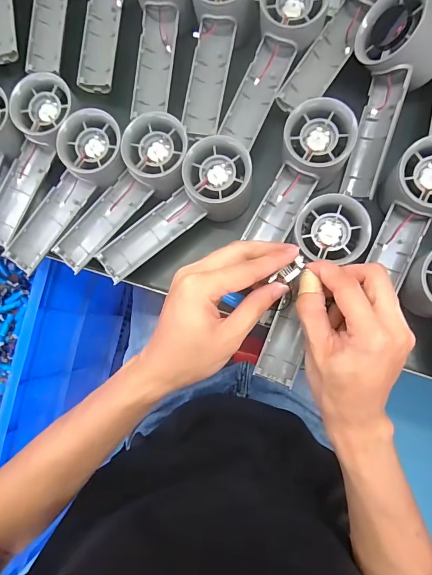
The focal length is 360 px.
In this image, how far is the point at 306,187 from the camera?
323 mm

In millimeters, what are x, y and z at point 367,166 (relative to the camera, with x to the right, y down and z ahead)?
(137, -108, 334)

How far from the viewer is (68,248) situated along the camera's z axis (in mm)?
342

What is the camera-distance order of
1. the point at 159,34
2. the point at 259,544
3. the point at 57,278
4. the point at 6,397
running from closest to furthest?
the point at 259,544 < the point at 159,34 < the point at 6,397 < the point at 57,278

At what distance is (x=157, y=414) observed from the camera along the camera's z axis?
49.5cm

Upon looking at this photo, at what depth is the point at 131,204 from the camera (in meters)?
0.34

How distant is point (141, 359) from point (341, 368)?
0.15 metres

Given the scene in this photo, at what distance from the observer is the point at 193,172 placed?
31.2cm

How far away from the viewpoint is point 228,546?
0.28m

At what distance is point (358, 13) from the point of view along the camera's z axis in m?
0.33

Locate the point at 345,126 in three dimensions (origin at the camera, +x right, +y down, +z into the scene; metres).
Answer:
(0.105, -0.130, 0.301)

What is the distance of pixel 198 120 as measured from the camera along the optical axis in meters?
0.34

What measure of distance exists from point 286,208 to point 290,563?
293 mm

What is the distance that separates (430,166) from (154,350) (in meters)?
0.26

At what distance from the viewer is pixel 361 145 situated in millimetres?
333

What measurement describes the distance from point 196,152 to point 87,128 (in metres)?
0.10

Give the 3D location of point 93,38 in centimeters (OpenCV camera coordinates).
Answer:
(-11.9, -24.0, 36.4)

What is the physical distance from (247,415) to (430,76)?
0.40 metres

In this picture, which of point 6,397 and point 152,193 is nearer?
point 152,193

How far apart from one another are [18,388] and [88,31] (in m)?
0.42

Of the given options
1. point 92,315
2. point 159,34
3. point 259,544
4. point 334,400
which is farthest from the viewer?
point 92,315

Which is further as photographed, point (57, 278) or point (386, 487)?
point (57, 278)
